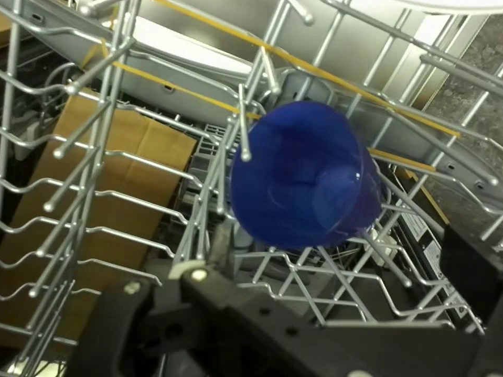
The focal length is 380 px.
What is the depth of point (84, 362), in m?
0.082
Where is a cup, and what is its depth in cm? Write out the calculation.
Pixel: (305, 177)
Edges: (268, 112), (332, 247)
Size in the image = √((332 − 268)² + (247 − 112)²) = 149 px
Physical size ≈ 8.0 cm
Depth = focal length × physical size / size in the image = 380 × 8.0 / 149 = 20.4 cm
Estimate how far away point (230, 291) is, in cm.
10.6
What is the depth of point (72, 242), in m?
0.264
